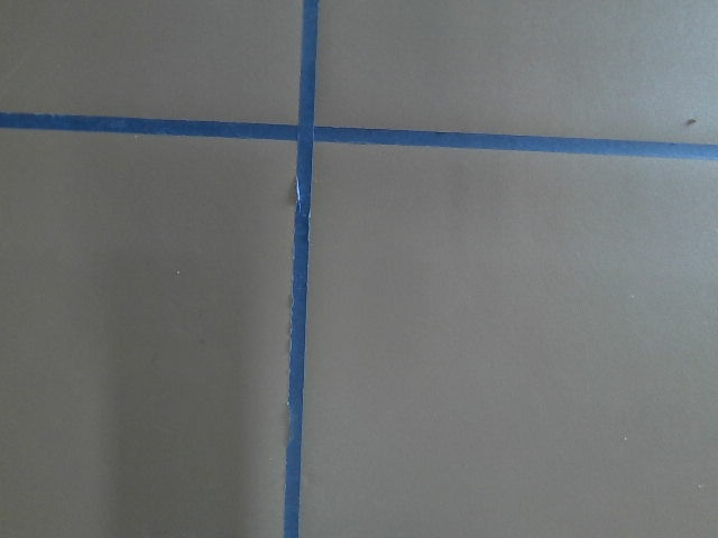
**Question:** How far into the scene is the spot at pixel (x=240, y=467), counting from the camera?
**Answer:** 33.2 cm.

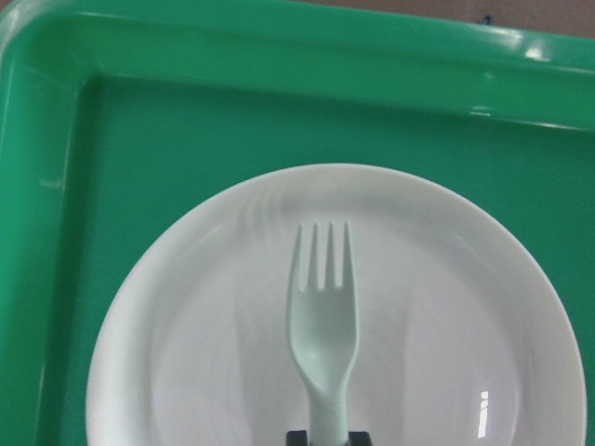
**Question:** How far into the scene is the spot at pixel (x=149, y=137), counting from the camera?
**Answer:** 18.4 cm.

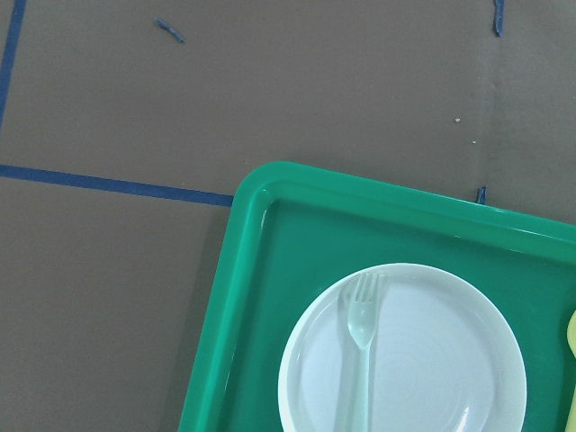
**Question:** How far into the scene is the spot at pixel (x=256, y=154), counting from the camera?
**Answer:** 34.4 cm.

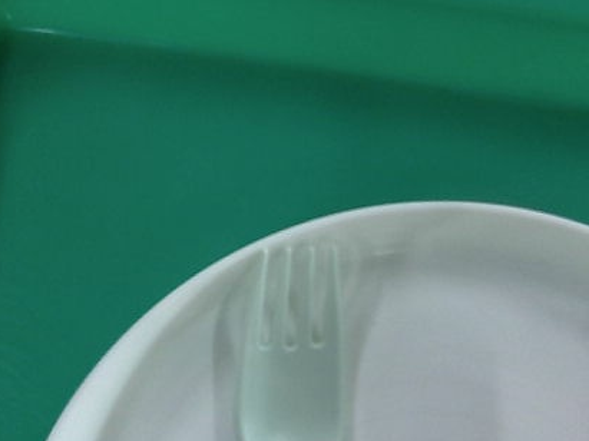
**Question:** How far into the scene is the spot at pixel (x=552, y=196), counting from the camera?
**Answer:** 15.9 cm.

